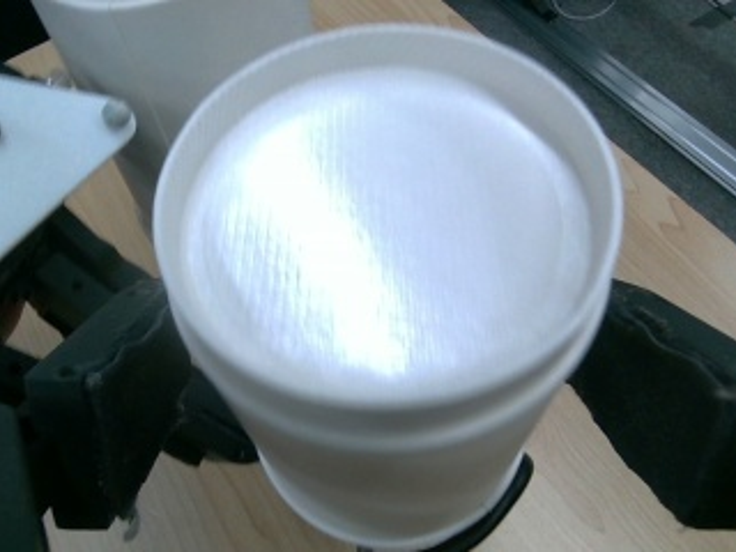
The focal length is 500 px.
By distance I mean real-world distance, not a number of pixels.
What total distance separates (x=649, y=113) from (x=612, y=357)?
1350 millimetres

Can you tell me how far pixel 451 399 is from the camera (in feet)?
0.23

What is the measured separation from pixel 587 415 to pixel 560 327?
0.833 feet

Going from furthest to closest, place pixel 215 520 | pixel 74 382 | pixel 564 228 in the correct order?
1. pixel 215 520
2. pixel 564 228
3. pixel 74 382

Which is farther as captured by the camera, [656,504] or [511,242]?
[656,504]

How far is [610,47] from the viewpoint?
130.8 cm

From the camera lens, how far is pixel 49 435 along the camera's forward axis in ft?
0.20

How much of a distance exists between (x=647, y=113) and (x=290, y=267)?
4.504ft

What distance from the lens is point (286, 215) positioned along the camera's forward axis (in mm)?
79

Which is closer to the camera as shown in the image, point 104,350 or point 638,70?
point 104,350

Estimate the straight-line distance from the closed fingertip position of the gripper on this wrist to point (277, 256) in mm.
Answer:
41

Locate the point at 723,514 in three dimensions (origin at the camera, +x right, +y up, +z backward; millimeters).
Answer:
(48, -32, -71)

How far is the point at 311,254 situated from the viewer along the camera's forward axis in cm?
7.7

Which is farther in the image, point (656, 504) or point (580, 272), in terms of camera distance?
point (656, 504)

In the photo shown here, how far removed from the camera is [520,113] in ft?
0.29

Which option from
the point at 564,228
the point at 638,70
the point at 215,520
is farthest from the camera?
the point at 638,70

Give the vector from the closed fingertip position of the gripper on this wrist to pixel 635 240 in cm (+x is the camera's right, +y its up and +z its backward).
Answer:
(17.6, 3.0, -23.0)

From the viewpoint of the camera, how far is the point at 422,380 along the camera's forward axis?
7.0 centimetres

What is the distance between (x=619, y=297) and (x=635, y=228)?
30.0 centimetres

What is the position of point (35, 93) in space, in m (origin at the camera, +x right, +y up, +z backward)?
(-0.066, 0.036, -0.094)

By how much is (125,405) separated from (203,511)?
0.806ft

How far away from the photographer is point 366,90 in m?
0.09

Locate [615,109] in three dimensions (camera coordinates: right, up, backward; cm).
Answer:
(59.0, 40.0, -123.0)

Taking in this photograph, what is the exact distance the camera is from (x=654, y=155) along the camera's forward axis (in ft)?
3.85

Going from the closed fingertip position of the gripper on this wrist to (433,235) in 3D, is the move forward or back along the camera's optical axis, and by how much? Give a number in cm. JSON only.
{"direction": "back", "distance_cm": 3.3}

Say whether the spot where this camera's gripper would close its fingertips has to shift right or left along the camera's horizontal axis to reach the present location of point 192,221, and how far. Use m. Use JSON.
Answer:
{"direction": "left", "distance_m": 0.030}

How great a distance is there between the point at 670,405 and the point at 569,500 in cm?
23.8
